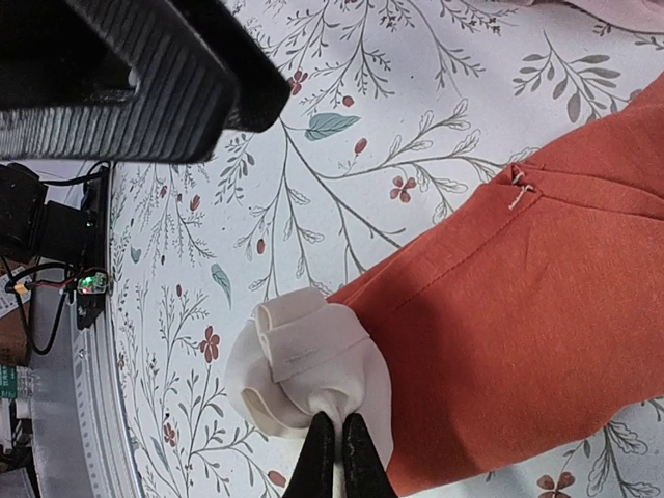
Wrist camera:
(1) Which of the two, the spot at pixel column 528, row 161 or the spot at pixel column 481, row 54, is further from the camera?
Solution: My answer is the spot at pixel column 481, row 54.
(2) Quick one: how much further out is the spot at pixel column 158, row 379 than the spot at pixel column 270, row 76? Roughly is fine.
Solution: That's about 13 centimeters.
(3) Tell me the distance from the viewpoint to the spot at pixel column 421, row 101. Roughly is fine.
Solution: 15 centimeters.
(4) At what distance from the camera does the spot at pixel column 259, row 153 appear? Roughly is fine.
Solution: The spot at pixel column 259, row 153 sits about 20 centimeters away.
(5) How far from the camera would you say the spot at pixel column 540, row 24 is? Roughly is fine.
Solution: Approximately 12 centimeters.
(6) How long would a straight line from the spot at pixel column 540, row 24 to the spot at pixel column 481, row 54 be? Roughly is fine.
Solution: It comes to 3 centimeters.
